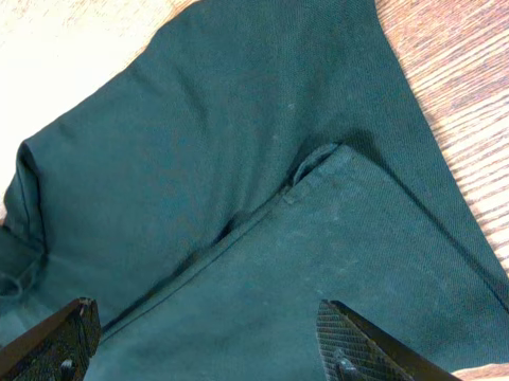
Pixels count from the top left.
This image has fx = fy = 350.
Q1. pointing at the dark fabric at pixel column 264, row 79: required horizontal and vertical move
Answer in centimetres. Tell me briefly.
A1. Just 3 centimeters right and 4 centimeters up.

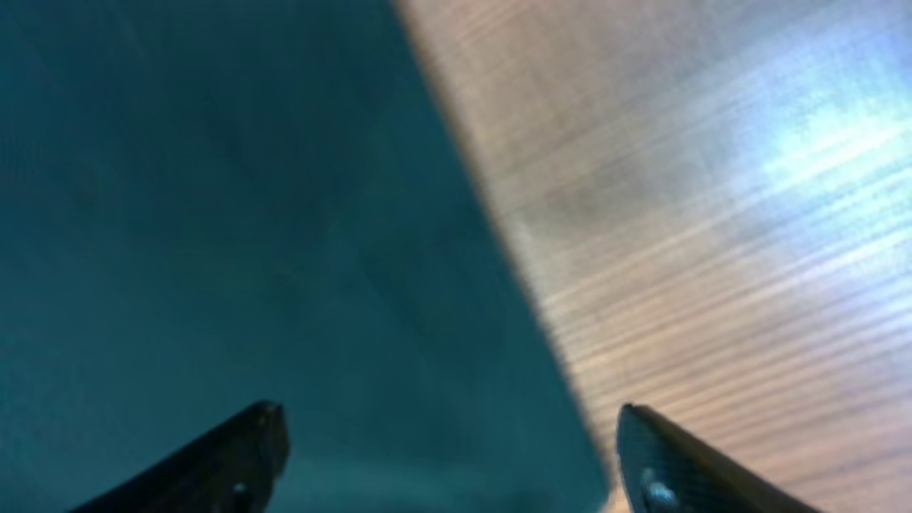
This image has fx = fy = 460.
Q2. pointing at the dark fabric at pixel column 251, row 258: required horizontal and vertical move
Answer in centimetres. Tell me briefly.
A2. Just 6 centimeters left and 1 centimeter up.

